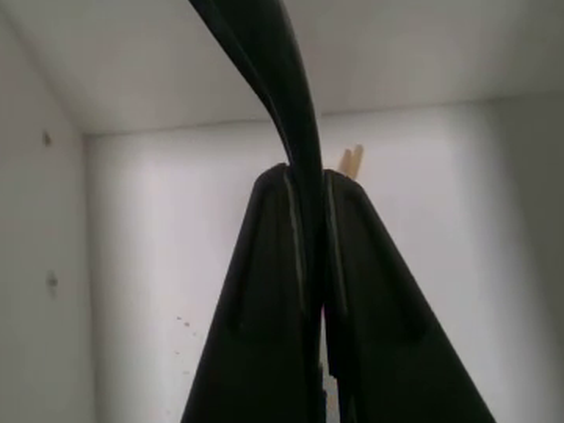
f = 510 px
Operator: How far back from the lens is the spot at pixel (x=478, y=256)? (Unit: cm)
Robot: 29.6 centimetres
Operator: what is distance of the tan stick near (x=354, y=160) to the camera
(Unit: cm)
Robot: 30.0 centimetres
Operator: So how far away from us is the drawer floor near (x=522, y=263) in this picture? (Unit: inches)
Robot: 11.7 inches
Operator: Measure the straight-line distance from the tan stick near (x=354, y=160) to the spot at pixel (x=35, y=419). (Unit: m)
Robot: 0.205 metres
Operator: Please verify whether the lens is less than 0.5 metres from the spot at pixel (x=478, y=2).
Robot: yes
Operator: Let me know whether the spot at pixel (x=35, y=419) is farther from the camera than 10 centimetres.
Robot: yes
